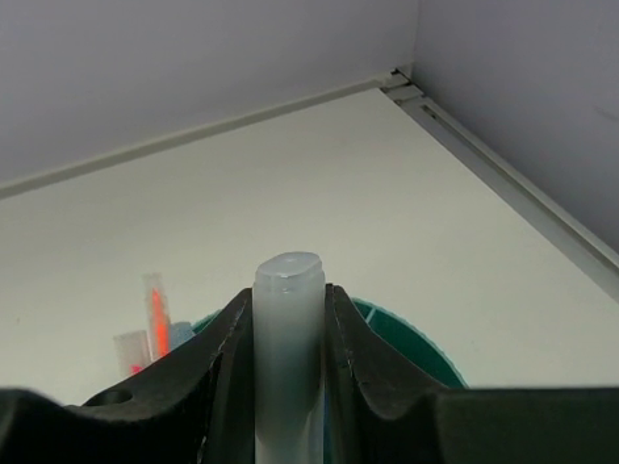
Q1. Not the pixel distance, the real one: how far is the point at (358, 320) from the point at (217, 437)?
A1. 4.2 centimetres

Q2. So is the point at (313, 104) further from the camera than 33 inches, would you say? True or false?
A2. false

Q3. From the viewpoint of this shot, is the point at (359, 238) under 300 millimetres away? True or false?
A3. false

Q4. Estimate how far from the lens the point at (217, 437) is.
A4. 8.7 centimetres

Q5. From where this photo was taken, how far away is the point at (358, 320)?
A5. 11.6 centimetres

